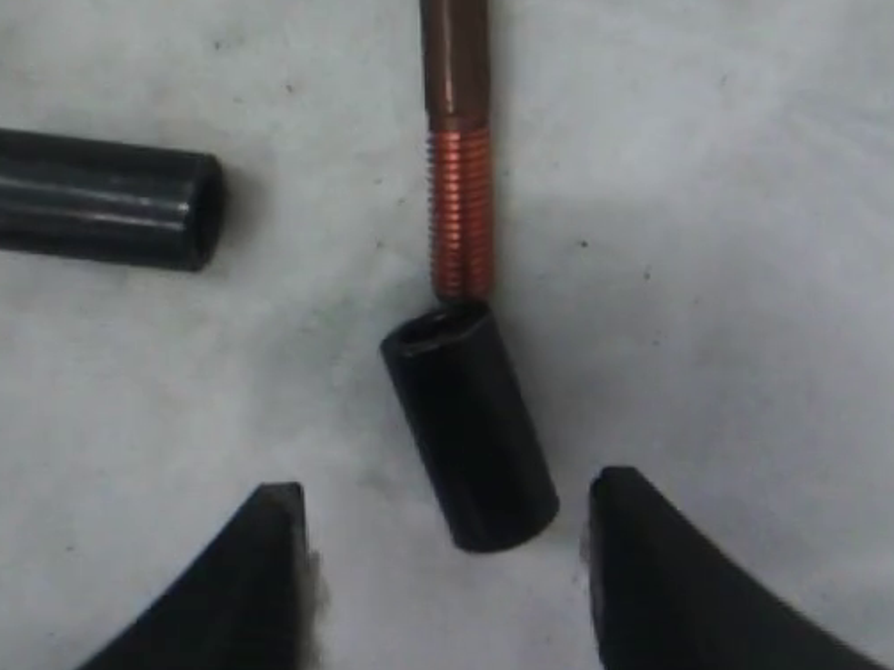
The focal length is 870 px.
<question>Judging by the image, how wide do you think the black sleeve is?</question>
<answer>1.8 centimetres</answer>
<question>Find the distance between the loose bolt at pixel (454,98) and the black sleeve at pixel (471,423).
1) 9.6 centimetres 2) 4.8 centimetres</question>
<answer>2)</answer>
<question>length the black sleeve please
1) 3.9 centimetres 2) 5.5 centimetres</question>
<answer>1)</answer>
